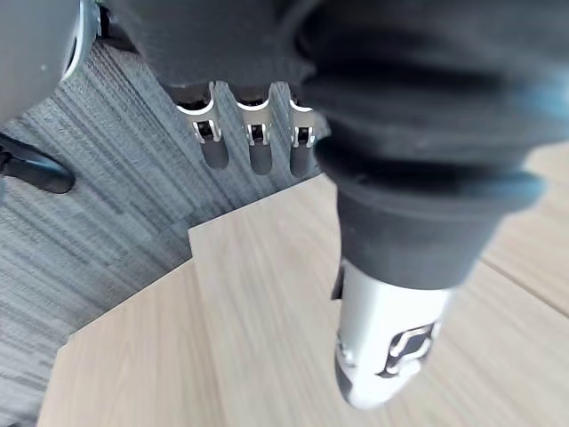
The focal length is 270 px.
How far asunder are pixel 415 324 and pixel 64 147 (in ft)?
2.255

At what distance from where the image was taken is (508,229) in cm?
39.1

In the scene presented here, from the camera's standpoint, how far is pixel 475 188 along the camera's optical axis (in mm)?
45

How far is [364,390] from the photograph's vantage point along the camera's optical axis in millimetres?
73

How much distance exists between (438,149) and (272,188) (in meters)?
0.729

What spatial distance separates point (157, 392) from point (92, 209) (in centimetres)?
41.1

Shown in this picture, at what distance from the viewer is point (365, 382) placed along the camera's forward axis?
72mm

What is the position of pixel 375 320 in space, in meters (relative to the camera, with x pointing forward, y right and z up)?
(0.063, 0.020, -0.023)

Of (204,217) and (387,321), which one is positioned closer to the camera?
(387,321)

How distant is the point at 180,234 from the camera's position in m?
0.718

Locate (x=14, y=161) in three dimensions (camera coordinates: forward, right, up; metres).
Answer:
(0.482, -0.505, 0.109)

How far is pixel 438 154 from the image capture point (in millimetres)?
46

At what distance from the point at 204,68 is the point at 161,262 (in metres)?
0.758

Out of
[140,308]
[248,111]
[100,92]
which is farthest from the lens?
[140,308]

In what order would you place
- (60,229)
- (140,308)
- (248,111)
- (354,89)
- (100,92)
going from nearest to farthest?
(354,89)
(248,111)
(100,92)
(60,229)
(140,308)

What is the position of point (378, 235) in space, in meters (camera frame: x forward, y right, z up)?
(0.055, 0.018, -0.003)

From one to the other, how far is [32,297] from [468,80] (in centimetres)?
90.2

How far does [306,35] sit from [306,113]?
9.2cm

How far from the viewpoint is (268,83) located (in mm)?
73

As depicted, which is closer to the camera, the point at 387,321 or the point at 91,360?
the point at 387,321

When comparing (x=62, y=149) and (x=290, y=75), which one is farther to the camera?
(x=62, y=149)

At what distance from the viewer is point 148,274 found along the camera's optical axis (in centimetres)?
73.3

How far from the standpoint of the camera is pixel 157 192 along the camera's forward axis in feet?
2.116
